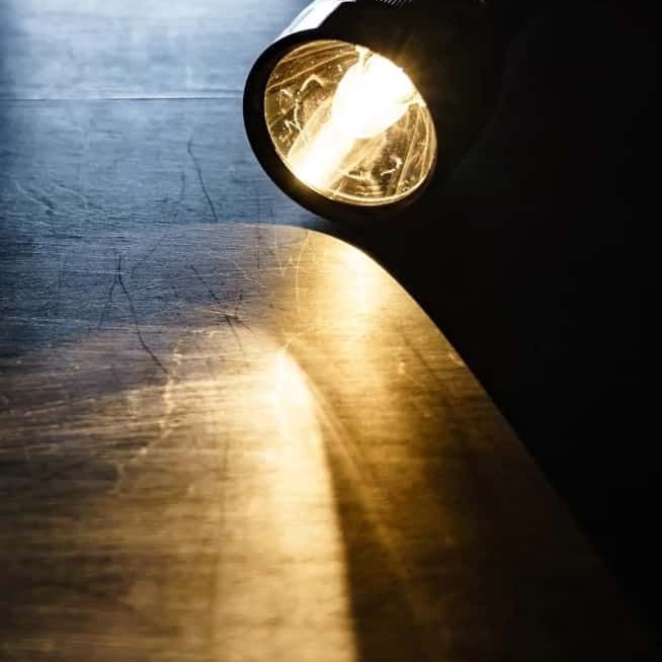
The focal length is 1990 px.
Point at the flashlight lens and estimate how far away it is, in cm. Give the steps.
Pixel: (348, 122)
Opposite edges: (278, 62), (420, 184)
Size in the image = √((420 - 278)² + (184 - 62)²) = 187 px
Real size ≈ 4.6 cm
Distance = focal length × real size / size in the image = 1990 × 4.6 / 187 = 49.0 cm
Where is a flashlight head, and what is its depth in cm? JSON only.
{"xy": [373, 89], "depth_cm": 48.7}
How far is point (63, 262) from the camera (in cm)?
48.7
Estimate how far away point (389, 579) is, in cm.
41.7
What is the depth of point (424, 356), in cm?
46.2
